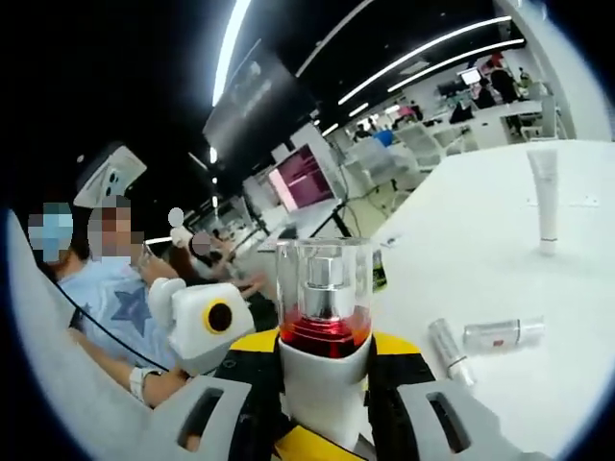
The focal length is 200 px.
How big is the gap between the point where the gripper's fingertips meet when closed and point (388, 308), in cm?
27.4

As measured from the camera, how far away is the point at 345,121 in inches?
182.31

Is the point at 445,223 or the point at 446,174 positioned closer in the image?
the point at 445,223

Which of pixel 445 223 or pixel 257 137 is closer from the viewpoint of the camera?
pixel 445 223

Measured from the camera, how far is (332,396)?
0.248 ft

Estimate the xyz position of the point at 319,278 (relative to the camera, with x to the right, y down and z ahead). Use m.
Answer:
(0.000, 0.014, 0.077)

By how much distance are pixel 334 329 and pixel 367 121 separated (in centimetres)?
550.6

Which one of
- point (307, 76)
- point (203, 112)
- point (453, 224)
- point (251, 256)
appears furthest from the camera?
point (307, 76)

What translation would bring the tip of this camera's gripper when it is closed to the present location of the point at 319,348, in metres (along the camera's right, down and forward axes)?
(-0.012, -0.011, -0.051)

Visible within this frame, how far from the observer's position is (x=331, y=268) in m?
0.077

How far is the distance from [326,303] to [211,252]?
1.857 metres

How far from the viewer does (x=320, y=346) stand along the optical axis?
76mm

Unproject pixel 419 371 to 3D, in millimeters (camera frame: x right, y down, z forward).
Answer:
(39, 52, 61)

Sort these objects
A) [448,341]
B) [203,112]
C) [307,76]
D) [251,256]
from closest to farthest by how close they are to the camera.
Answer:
1. [448,341]
2. [251,256]
3. [203,112]
4. [307,76]

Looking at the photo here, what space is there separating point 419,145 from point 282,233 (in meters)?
1.715

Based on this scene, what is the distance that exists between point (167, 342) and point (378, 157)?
289.1cm

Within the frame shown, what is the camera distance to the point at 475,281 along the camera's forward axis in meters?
0.276

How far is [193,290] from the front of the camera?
0.126 metres

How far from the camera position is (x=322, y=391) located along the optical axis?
75mm

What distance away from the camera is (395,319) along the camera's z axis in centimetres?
32.9

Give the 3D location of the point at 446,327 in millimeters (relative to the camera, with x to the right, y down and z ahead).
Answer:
(176, 122, 224)

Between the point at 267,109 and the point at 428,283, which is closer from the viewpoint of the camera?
the point at 428,283

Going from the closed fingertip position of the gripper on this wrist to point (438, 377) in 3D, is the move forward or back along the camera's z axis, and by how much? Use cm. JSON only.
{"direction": "forward", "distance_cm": 6.2}

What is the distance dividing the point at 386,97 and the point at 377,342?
18.964 ft

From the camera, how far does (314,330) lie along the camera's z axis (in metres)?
0.078

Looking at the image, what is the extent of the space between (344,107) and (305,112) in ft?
16.742

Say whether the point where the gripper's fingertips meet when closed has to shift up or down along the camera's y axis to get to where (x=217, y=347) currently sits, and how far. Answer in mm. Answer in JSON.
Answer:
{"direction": "down", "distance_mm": 23}
